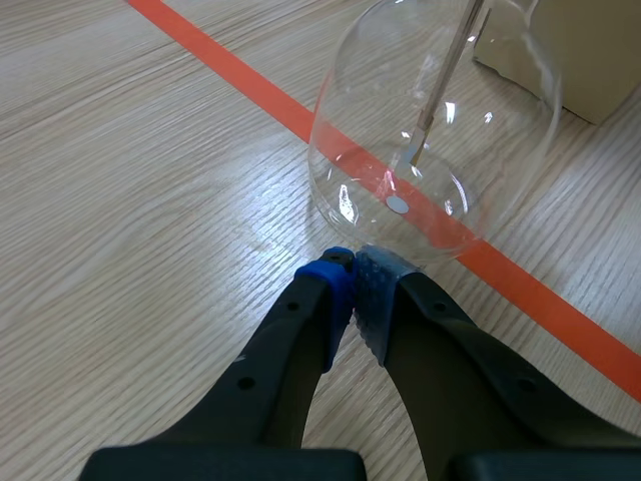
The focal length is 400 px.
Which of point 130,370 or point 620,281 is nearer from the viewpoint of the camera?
point 130,370

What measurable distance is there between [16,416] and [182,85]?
186 millimetres

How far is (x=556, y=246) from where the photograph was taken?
200 millimetres

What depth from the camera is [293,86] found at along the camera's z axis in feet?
0.80

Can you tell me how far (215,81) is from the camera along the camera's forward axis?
0.24 metres

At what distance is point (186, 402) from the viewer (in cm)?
14.8

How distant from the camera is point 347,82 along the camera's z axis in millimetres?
247

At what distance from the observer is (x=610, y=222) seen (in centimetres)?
21.1

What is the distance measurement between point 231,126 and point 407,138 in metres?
0.10

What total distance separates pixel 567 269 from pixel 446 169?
80 mm

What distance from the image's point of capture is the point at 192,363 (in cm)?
15.6

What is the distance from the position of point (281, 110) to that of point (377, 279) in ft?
0.47

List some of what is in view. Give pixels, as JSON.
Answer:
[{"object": "thin rod", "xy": [433, 95]}]

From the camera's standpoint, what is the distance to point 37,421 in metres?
0.14

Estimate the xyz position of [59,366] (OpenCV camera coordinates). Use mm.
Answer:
(-102, 45, 151)

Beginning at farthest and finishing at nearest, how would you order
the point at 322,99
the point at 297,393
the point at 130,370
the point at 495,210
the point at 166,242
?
the point at 322,99 > the point at 495,210 > the point at 166,242 > the point at 130,370 > the point at 297,393

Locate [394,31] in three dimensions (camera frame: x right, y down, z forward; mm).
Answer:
(51, -157, 282)
